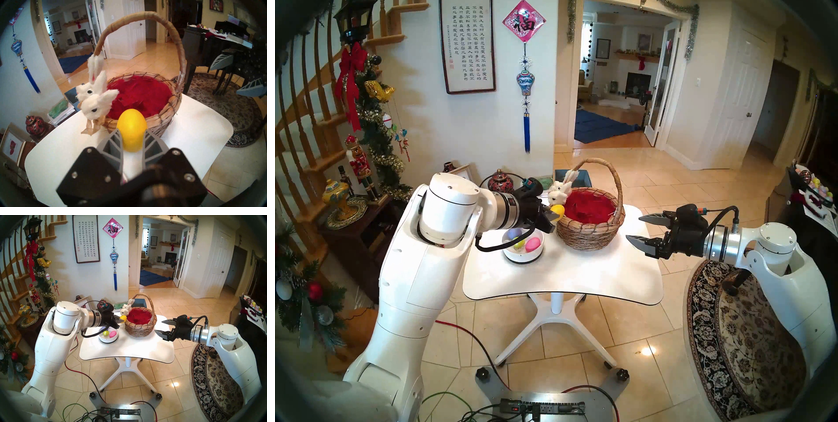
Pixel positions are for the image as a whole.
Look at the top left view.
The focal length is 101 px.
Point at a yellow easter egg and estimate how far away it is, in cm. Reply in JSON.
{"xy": [132, 128], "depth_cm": 11.6}
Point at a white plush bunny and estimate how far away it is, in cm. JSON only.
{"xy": [98, 106], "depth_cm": 18.6}
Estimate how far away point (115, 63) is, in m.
2.890
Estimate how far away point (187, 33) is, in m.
1.016
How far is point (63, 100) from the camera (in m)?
1.240
